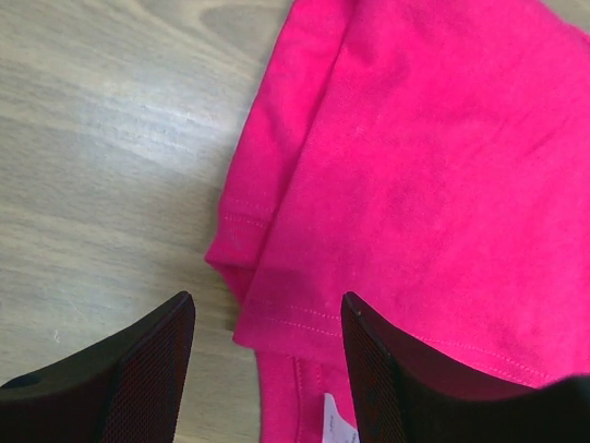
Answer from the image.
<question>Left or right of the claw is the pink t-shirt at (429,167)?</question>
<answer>right</answer>
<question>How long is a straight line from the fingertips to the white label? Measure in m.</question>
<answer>0.074</answer>
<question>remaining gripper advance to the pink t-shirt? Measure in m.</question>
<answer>0.055</answer>
